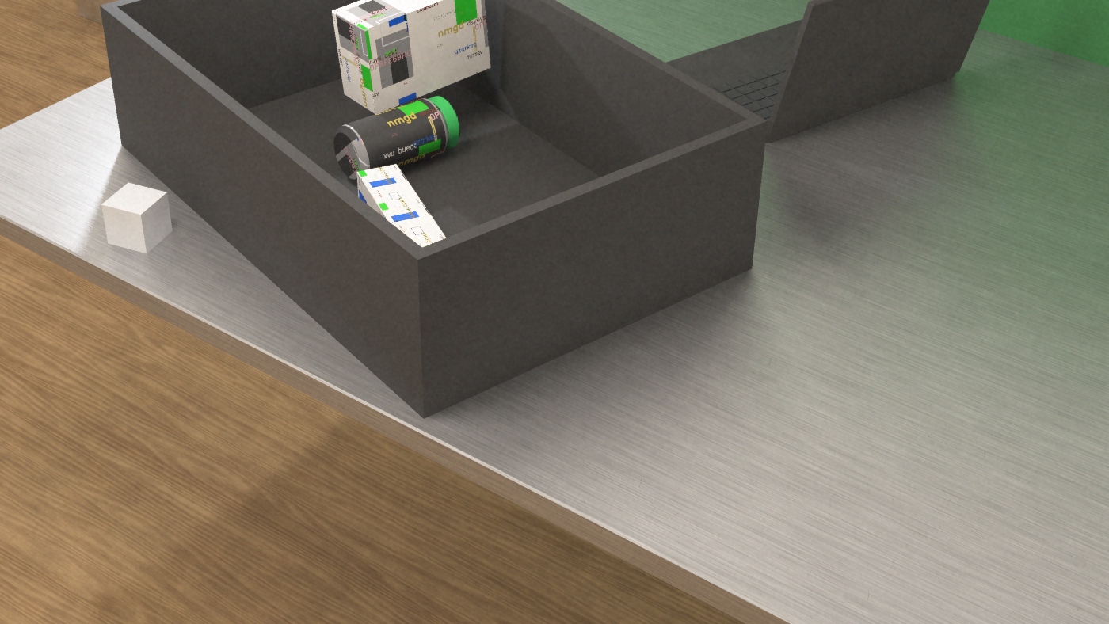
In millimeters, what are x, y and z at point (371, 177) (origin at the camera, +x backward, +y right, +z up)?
(-1718, -191, 140)

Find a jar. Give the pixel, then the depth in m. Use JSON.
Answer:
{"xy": [397, 136], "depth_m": 1.759}

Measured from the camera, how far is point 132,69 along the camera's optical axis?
173.1 cm

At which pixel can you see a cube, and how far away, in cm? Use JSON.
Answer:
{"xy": [137, 218], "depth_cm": 164.3}

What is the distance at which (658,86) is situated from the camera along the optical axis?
165.9 centimetres

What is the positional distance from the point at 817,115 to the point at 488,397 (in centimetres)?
61.6

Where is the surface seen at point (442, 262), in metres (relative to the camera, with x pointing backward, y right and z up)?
(-1.381, -0.094, 0.042)

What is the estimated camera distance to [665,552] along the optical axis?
4.359 feet

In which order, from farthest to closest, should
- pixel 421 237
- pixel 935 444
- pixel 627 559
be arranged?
pixel 421 237, pixel 935 444, pixel 627 559

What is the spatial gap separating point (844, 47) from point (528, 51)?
349 mm

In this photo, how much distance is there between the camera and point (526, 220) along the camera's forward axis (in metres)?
1.42

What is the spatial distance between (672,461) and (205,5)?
0.78 metres

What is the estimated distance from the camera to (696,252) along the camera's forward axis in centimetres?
159.3

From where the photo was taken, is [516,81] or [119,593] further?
[119,593]

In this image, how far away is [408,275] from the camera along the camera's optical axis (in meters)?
1.39

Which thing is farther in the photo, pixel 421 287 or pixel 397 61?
pixel 397 61

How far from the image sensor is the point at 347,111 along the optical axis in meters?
1.91

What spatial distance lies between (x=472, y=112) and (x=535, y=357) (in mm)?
487

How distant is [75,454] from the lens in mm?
2526
